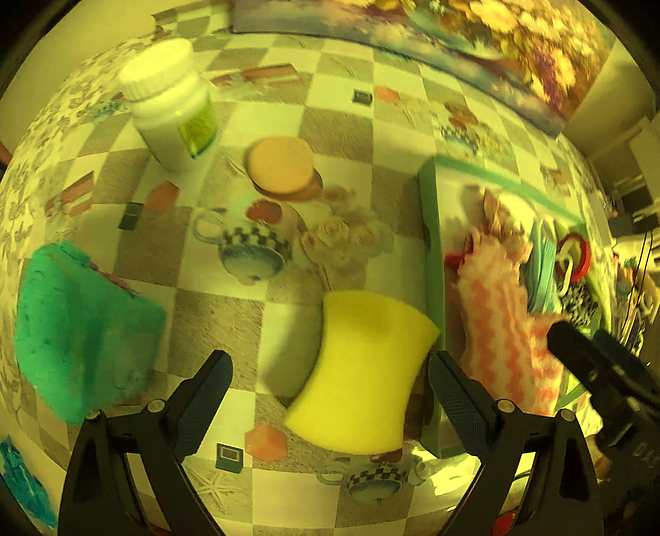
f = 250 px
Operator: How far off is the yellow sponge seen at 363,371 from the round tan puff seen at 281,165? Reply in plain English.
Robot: They're about 15.6 cm apart.
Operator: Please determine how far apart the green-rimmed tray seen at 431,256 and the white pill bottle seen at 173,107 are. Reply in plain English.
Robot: Best guess: 20.0 cm.
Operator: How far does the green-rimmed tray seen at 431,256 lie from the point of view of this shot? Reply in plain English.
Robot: About 17.1 cm from the camera.
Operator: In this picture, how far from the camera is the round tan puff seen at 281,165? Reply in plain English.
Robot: The round tan puff seen at 281,165 sits about 17.7 cm away.
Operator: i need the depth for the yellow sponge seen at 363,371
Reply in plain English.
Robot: Somewhere near 13.4 cm.
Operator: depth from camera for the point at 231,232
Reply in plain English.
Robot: 16.6 cm, roughly.
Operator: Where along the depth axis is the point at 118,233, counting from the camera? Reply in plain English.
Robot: Looks like 15.0 cm.
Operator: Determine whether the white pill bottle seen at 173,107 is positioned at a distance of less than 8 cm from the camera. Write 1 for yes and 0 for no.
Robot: 0
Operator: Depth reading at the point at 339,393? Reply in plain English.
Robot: I'd estimate 13.0 cm.
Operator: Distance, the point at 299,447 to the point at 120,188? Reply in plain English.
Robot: I get 25.7 cm.
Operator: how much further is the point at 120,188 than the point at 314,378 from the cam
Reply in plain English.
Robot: 2.2 cm more distance.
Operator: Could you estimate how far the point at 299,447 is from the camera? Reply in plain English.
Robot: About 14.8 cm.
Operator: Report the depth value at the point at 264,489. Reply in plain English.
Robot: 13.7 cm, roughly.
